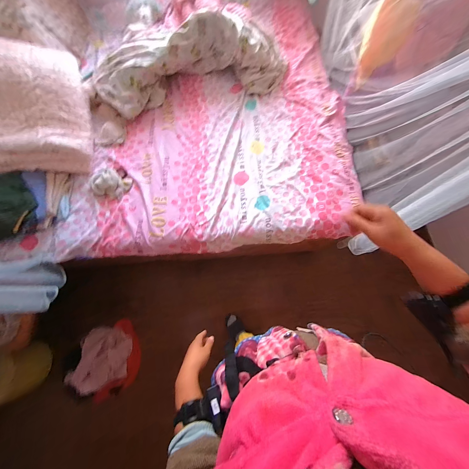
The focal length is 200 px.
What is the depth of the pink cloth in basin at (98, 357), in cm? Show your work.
Endpoints: (116, 327), (84, 396)
Physical span ≈ 50.6 cm
Apparent span = √((116 − 84)² + (396 − 327)²) = 76 px
Distance from the camera = focal length × physical span / apparent span = 200 × 50.6 / 76 = 133.2 cm
